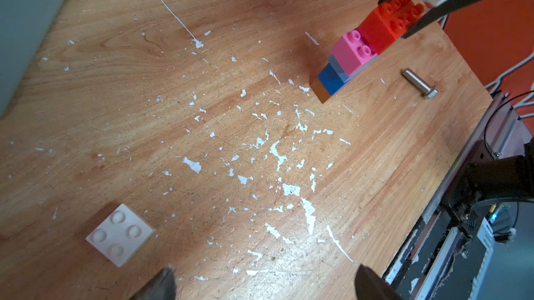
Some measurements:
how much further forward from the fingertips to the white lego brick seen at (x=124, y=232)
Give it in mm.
Around 56 mm forward.
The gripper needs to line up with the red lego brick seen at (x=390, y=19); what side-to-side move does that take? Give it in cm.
Best guess: 11.3 cm to the right.
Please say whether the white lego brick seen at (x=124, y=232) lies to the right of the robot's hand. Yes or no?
no
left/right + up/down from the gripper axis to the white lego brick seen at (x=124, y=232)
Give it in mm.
You'd move 108 mm to the left and 30 mm down.
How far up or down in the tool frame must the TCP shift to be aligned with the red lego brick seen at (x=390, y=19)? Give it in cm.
The gripper's vertical error to the red lego brick seen at (x=390, y=19), expressed in its own frame, is 11.0 cm up.
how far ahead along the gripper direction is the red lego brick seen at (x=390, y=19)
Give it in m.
That'd be 0.152 m.
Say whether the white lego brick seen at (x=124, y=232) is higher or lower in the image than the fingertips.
The white lego brick seen at (x=124, y=232) is higher in the image.
